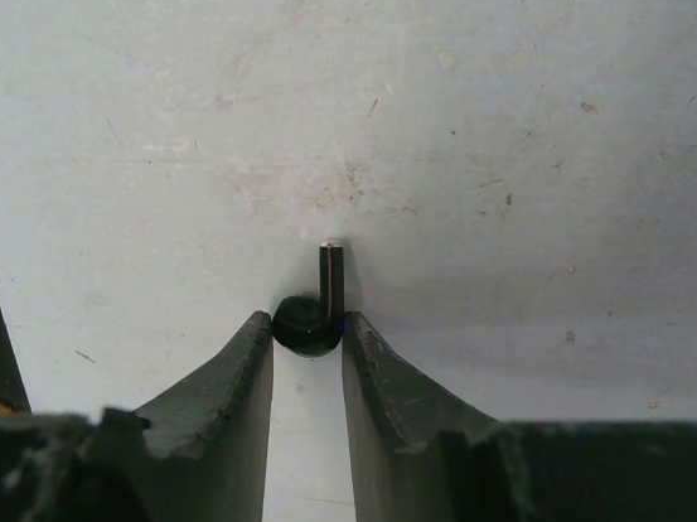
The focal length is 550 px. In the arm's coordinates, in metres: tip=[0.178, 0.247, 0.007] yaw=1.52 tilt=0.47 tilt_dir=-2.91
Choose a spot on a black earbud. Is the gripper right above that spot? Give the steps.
Black earbud: at (309, 319)
Where the gripper would land: (305, 321)
Gap right in the picture ≈ 0.001 m
Gap up in the picture ≈ 0.002 m
Picture right, in the arm's axes = (cos(yaw), sin(yaw)) = (cos(1.52), sin(1.52)) = (0.051, 0.999)
Picture up, in the arm's axes = (-sin(yaw), cos(yaw)) = (-0.999, 0.051)
Move = gap right * picture right + gap up * picture up = 0.001 * (0.051, 0.999) + 0.002 * (-0.999, 0.051) = (-0.002, 0.001) m
New position = tip + move = (0.178, 0.247) + (-0.002, 0.001) = (0.176, 0.248) m
Distance to move = sqrt((-0.002)^2 + 0.001^2) = 0.002 m
Lined up (within 0.02 m)? 0.002 < 0.02, so yes
